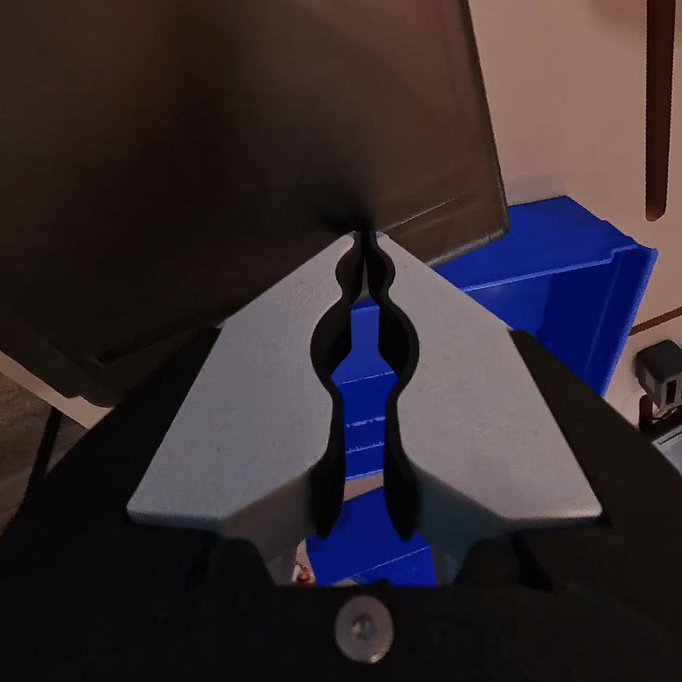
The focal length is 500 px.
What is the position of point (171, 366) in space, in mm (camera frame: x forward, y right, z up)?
(89, -29, -3)

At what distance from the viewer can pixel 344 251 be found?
0.385 feet

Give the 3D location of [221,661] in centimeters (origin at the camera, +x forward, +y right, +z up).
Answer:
(5.2, -1.1, -2.9)

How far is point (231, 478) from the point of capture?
0.236 feet

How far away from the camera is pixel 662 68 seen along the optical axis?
343 millimetres

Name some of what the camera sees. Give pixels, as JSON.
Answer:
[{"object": "blue bin", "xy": [563, 284]}]

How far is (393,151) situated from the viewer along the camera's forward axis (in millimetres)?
134

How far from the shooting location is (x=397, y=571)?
0.74m

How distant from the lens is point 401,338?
0.327 ft

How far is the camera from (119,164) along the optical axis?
12.4cm

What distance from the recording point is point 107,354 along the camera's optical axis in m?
0.17
